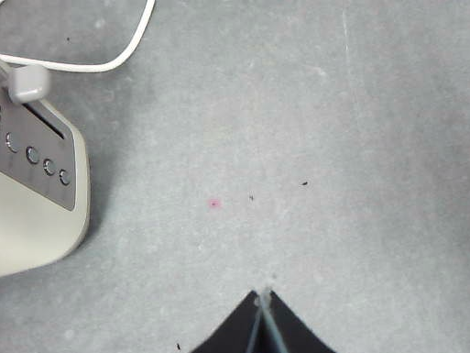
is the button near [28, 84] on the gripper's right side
No.

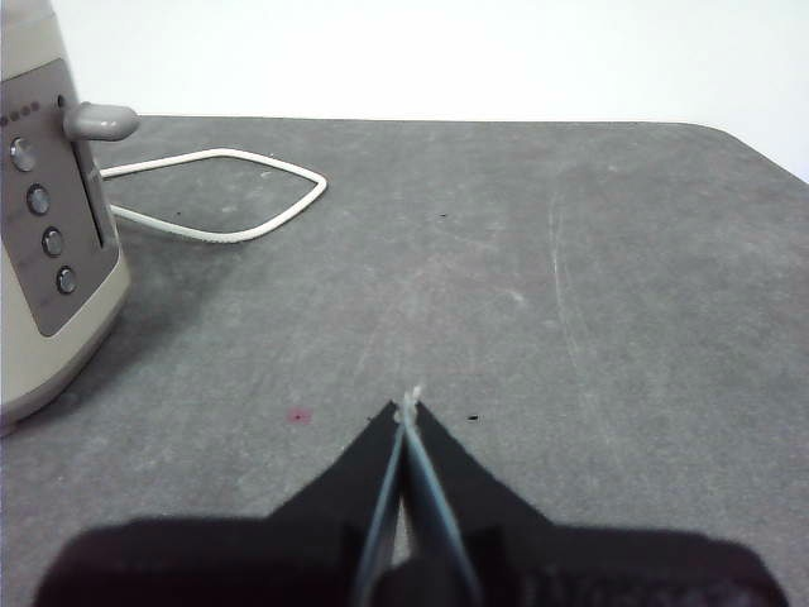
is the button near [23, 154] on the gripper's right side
No.

